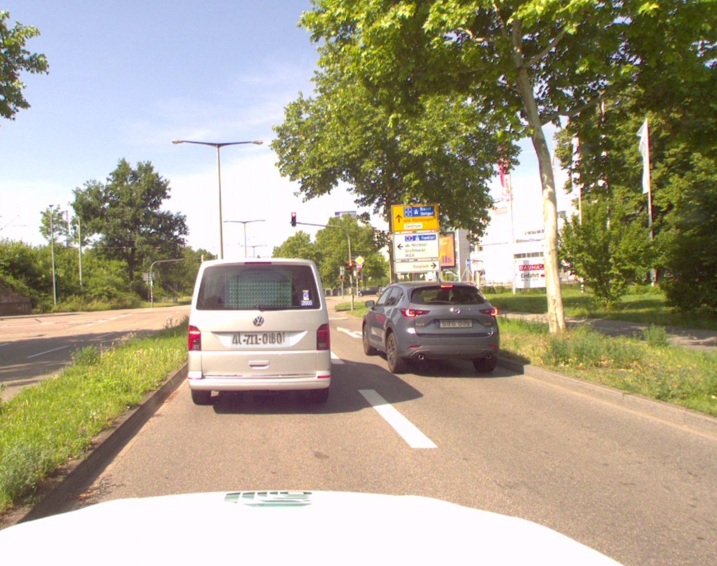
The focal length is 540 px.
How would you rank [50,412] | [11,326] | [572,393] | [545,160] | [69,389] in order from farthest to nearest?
[11,326]
[545,160]
[572,393]
[69,389]
[50,412]

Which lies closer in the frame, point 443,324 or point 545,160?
point 443,324

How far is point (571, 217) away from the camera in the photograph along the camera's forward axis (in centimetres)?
2614

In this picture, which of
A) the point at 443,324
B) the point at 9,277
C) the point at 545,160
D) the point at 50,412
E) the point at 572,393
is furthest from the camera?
the point at 9,277

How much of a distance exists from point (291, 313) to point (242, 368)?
89 centimetres

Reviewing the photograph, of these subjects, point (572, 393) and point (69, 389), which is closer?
point (69, 389)

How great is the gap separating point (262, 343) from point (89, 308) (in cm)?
5018

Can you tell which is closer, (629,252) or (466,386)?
(466,386)

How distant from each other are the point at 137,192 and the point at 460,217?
61.1 m

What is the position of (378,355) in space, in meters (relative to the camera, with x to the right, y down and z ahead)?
(0.33, 1.61, 12.44)

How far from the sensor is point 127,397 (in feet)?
19.8

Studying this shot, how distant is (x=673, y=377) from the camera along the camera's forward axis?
8.61 meters

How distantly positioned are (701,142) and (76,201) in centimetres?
7676

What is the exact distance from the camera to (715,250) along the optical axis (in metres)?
17.2

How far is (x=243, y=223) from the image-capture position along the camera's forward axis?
218ft

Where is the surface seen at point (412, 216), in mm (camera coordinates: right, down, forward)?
(2062, -2805, 24167)

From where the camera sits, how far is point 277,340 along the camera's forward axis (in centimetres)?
660

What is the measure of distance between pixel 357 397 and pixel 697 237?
14.1 metres

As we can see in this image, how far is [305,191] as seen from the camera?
85.7 feet

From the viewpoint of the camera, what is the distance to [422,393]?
8075mm

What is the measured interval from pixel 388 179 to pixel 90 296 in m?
40.4

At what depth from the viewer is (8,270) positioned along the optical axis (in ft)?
150

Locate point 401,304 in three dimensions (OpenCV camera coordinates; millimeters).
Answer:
(640, 375, 9692)
